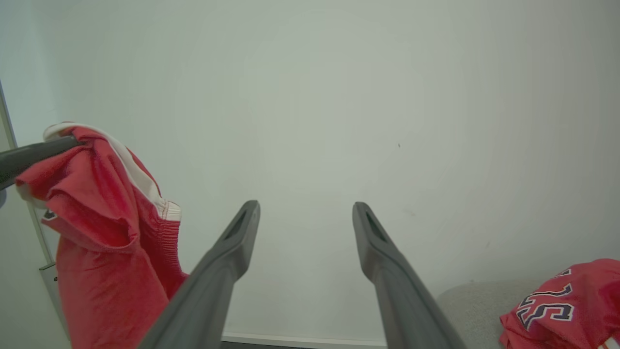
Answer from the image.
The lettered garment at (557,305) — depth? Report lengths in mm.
254 mm

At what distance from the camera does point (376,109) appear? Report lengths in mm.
512 mm

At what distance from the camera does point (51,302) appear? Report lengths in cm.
66.7 cm

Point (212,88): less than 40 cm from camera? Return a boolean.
false

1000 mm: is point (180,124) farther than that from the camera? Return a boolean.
false

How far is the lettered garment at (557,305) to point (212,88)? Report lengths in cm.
73.7 cm

